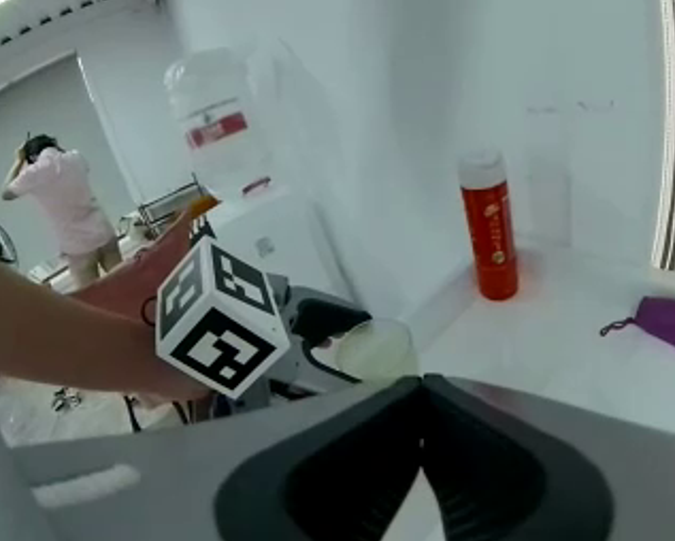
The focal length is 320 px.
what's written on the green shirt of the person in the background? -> the person's shirt is light pink, not green, and no writing can be made out on it.
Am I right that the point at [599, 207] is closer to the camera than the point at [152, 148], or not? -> yep
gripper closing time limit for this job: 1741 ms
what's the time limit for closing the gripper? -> the gripper closing time limit is 1741 ms.
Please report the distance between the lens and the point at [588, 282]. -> 0.335m
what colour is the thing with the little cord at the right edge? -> purple
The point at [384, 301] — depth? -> 1.170m
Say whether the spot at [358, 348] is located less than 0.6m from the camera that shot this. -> yep
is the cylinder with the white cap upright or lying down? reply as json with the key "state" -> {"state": "upright"}
